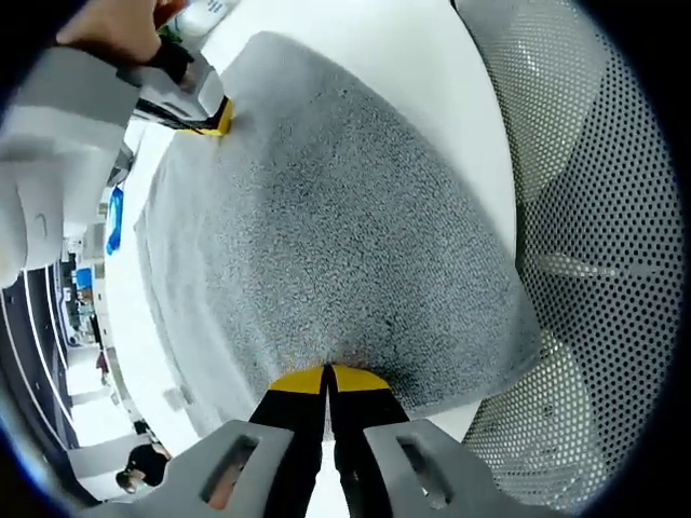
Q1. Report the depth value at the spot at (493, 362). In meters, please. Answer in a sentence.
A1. The range from the camera to the spot at (493, 362) is 0.081 meters.

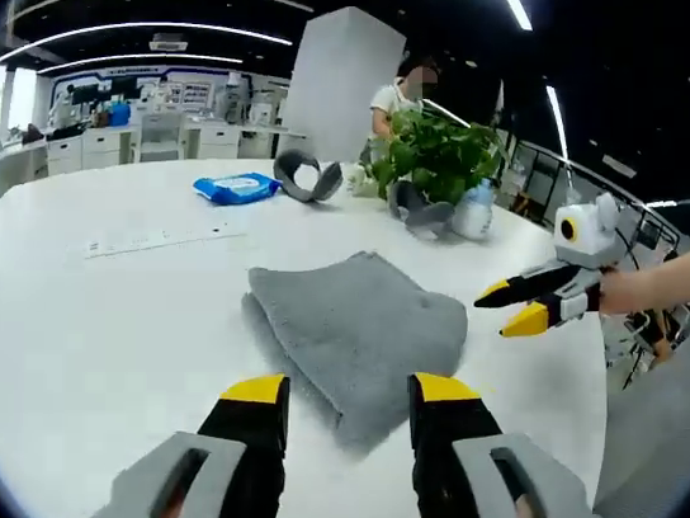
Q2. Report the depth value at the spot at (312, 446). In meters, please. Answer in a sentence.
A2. The range from the camera to the spot at (312, 446) is 0.146 meters.

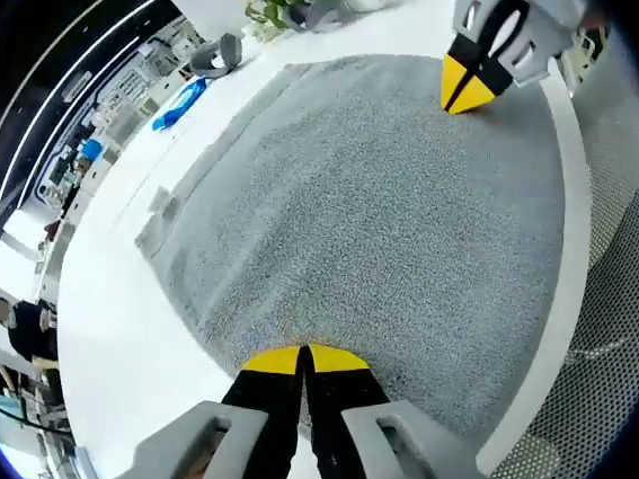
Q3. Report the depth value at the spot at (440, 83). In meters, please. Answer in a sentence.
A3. The range from the camera to the spot at (440, 83) is 0.178 meters.

